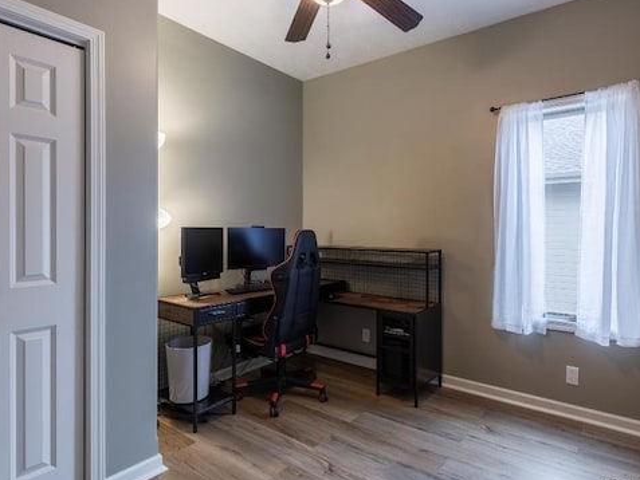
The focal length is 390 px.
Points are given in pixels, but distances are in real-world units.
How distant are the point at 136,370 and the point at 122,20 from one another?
173 centimetres

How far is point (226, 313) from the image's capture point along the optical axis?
8.89 ft

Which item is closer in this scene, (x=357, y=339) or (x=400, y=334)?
(x=400, y=334)

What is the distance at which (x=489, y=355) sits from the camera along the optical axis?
288cm

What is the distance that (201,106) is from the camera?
3221 mm

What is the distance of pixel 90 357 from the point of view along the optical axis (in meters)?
1.89

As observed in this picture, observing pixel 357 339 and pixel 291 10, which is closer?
pixel 291 10

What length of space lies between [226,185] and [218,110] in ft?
2.07

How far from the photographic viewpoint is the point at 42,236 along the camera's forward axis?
5.87 ft

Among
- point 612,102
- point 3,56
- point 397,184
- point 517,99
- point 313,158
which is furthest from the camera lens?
point 313,158

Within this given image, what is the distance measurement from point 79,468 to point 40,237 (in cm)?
108

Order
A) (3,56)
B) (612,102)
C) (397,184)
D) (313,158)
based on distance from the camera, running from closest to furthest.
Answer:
(3,56), (612,102), (397,184), (313,158)

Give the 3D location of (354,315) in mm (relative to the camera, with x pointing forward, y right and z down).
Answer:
(3689, 342, 718)

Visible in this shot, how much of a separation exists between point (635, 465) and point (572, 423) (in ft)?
1.52

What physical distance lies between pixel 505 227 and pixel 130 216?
7.74 ft

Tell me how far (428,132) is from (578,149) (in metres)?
1.13

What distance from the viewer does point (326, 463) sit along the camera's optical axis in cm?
216

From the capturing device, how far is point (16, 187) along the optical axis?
1724mm

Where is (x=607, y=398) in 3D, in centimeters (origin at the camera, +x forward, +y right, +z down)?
(239, 186, 103)

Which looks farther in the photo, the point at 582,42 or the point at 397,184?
the point at 397,184

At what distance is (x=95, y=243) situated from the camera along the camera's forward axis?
188 centimetres

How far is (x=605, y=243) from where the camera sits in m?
2.27

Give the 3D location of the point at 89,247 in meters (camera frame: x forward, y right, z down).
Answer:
(1.88, -1.05, 0.03)
